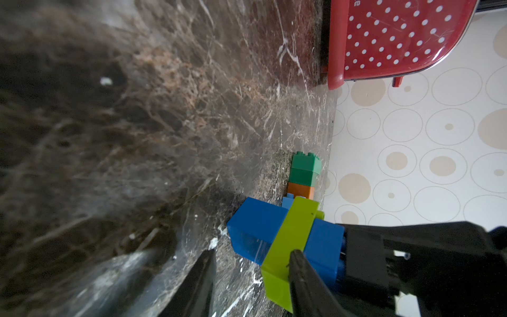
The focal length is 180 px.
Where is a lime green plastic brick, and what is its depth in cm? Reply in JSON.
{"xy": [294, 230], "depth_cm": 11.9}
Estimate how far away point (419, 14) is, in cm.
25.5
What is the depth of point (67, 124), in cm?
5.5
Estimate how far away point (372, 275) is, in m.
0.093
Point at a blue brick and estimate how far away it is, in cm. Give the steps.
Pixel: (254, 225)
Opposite edges: (239, 254), (265, 202)
Size in pixels = √((265 − 239)² + (254 − 202)²) = 58 px
True size ≈ 4.4 cm
Distance from the camera = focal length × true size ÷ size in pixels = 180 × 4.4 ÷ 58 = 13.7 cm
